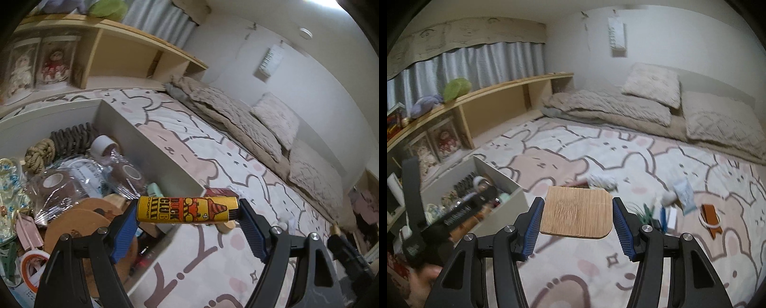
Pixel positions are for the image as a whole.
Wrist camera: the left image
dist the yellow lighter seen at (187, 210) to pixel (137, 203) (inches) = 1.5
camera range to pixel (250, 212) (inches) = 3.5
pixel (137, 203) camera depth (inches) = 4.1
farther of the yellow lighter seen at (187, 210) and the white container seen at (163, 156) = white container
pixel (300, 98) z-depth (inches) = 33.4
